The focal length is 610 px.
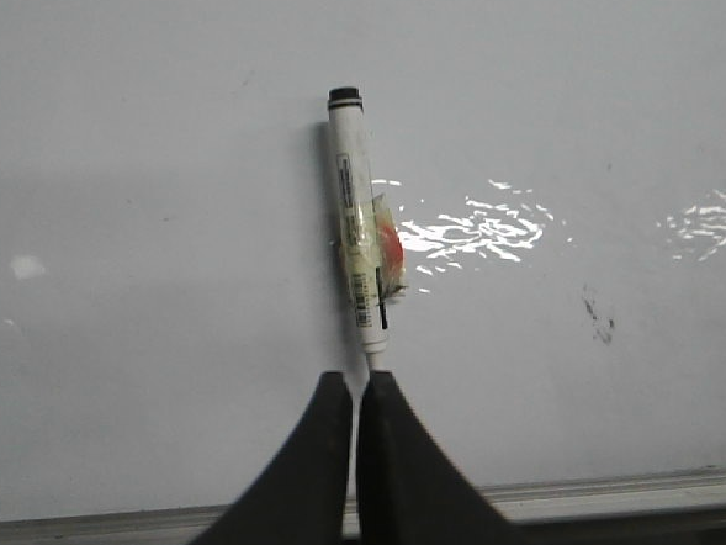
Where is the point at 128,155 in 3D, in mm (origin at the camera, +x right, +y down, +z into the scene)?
(-103, -51, 266)

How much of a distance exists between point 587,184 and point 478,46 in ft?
0.277

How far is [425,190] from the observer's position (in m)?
0.285

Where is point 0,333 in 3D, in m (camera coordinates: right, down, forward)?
(-0.157, 0.026, 0.265)

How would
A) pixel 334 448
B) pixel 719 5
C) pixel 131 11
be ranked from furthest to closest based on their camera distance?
pixel 719 5 > pixel 131 11 > pixel 334 448

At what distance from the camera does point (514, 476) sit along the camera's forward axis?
11.95 inches

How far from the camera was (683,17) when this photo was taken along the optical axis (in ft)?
0.961

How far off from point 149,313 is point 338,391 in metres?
0.194

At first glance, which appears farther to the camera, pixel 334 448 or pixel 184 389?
pixel 184 389

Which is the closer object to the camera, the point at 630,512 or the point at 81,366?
the point at 81,366

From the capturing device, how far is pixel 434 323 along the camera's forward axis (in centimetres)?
29.1

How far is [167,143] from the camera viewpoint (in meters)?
0.268

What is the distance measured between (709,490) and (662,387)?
0.186 feet

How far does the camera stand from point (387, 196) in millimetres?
283

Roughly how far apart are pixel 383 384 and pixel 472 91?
0.211 m

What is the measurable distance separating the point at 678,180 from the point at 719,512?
0.555 ft

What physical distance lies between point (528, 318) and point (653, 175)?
93mm

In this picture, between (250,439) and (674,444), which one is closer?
(250,439)

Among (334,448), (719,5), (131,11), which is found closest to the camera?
(334,448)

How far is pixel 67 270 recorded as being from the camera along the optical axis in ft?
0.875

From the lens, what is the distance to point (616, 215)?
298mm

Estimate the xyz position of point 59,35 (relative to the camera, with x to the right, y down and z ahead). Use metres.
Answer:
(-0.131, -0.102, 0.258)

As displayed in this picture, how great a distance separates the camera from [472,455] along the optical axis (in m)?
0.300
